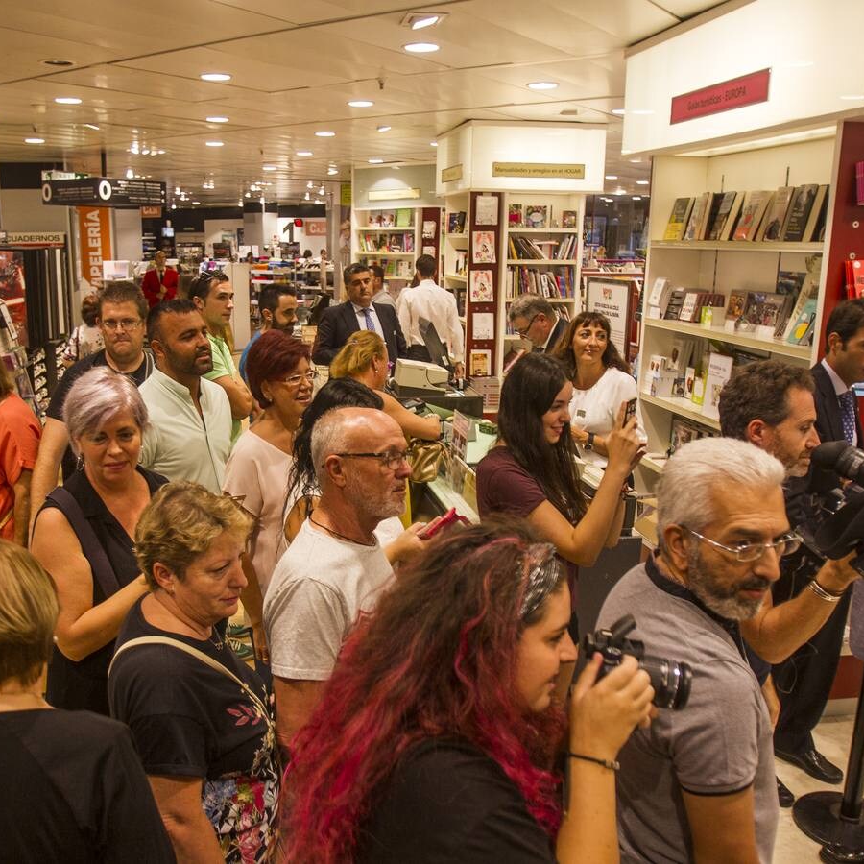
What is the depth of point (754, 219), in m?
4.47
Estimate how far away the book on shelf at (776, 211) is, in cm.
428.5
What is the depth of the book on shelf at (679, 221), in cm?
519.9
